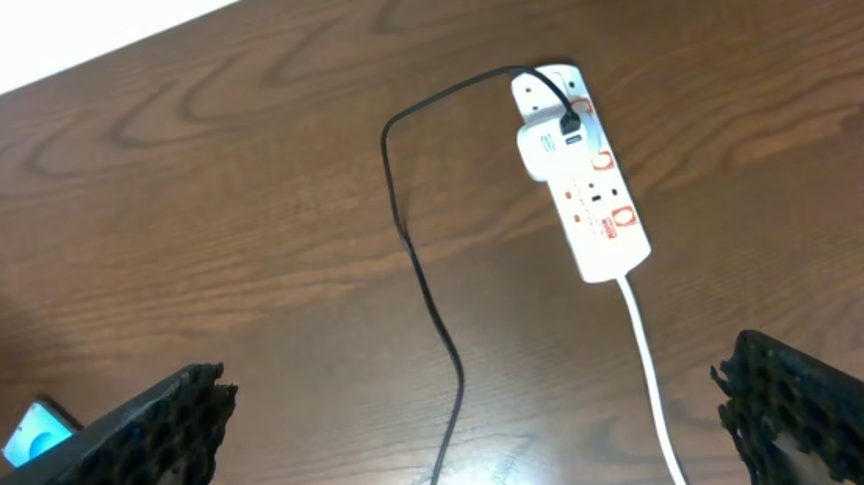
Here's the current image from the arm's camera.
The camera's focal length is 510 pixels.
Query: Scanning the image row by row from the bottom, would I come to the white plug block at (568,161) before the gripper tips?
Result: nope
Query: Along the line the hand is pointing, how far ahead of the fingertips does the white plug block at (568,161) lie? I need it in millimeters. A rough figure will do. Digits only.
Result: 342
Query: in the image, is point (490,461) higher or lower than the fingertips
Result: lower
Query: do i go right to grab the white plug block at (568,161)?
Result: yep
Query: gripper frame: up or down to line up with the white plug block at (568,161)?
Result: down
